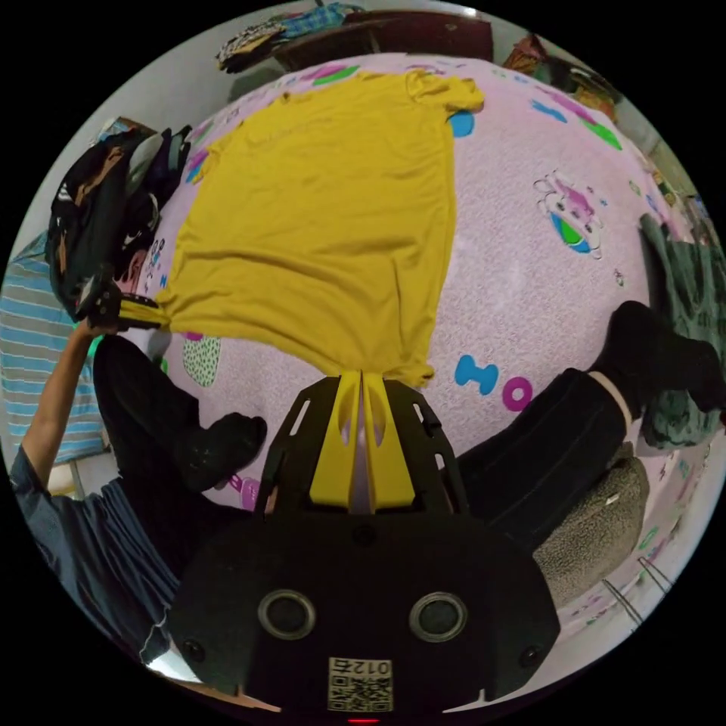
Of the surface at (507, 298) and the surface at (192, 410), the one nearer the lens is the surface at (507, 298).
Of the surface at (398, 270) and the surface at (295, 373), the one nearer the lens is the surface at (398, 270).
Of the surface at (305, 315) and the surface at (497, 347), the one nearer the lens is the surface at (497, 347).
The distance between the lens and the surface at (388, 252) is 0.230 metres.
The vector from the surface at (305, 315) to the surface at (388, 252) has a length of 0.128 metres.
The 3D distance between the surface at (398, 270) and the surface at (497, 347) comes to 0.142 metres.
